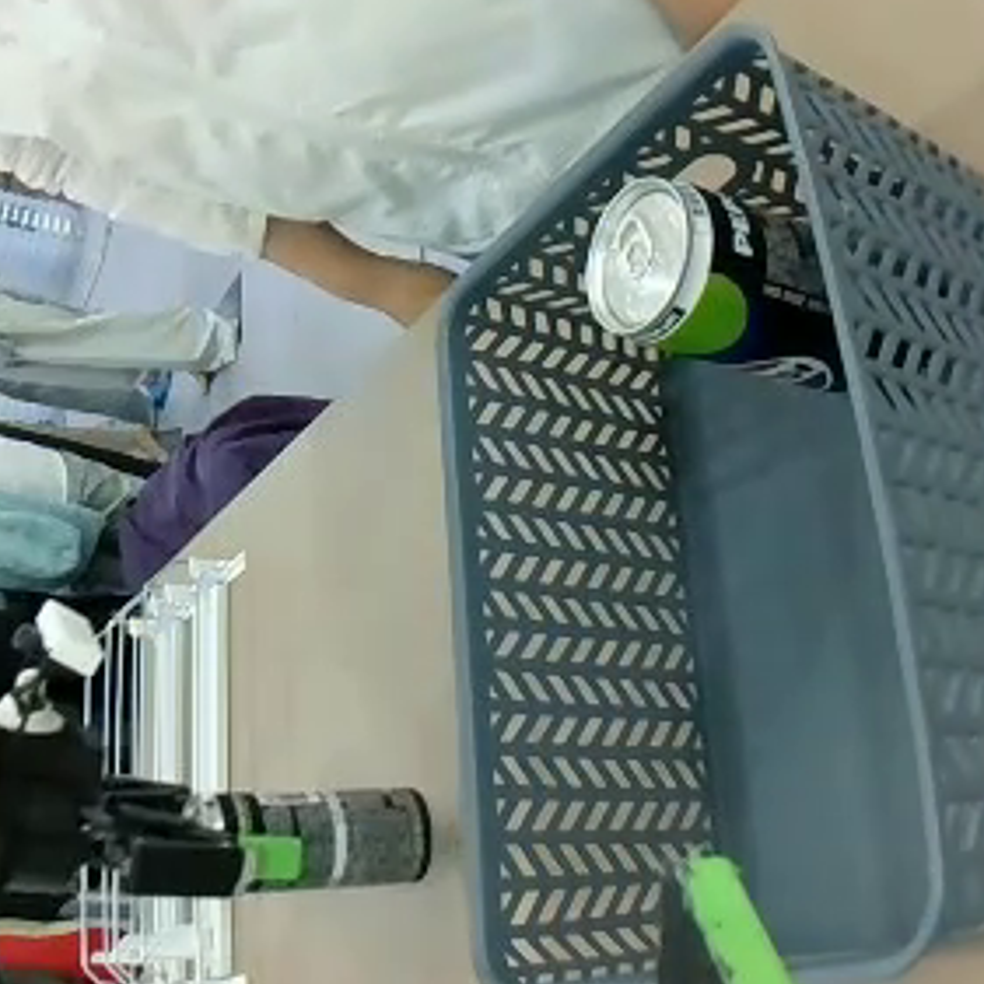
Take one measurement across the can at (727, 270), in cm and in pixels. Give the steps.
True size ≈ 6.0 cm
Endpoints: (708, 358), (742, 204)
Size in the image = √((742 − 708)² + (358 − 204)²) = 158 px
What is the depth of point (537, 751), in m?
0.492
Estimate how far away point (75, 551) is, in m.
2.435
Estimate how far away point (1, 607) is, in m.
2.385
